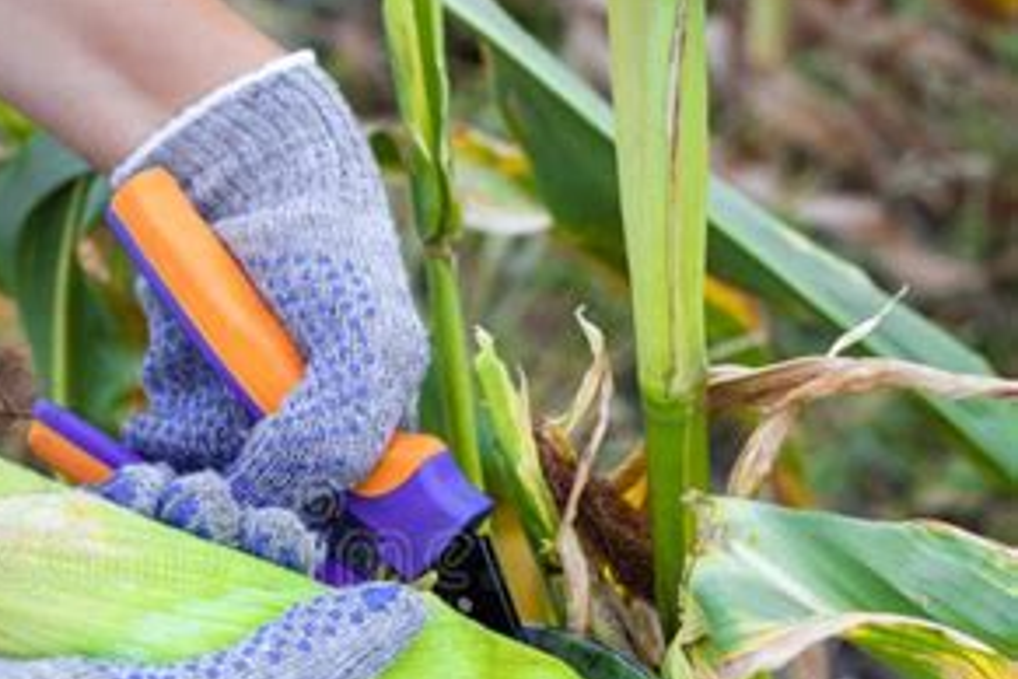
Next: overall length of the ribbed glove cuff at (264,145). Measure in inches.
Around 2.9 in, longest side.

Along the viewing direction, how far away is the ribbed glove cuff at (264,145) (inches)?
Looks like 41.5 in.

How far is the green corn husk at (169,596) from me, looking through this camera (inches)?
It's roughly 37.4 in from the lens.

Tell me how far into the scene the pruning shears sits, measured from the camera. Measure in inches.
Maybe 39.5 in.

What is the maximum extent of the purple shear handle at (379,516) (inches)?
5.1 in end to end.

